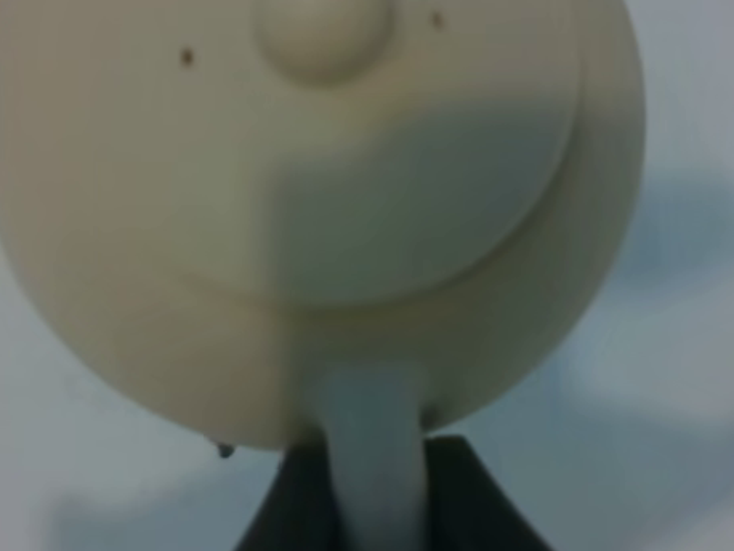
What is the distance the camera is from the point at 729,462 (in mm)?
290

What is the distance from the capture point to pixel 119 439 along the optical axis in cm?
22.8

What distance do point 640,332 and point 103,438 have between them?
15.0 cm

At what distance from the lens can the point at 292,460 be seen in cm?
11.0

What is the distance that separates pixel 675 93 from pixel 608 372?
0.273ft

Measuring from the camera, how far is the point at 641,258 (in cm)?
28.1

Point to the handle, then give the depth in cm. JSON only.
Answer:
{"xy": [371, 487], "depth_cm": 10.2}

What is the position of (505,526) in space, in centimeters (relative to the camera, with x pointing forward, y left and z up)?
(9.5, -1.3, -2.4)

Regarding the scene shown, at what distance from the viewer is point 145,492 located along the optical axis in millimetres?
229

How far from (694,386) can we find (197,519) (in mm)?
146

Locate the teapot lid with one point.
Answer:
[302,141]

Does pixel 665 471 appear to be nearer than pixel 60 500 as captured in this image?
No

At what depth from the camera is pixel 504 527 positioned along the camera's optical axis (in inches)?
3.72

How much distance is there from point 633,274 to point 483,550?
0.663ft

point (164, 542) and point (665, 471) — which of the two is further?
point (665, 471)

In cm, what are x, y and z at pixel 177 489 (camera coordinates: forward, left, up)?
(23.2, 4.5, -5.0)

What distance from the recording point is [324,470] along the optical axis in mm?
106

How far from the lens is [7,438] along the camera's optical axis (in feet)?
0.71
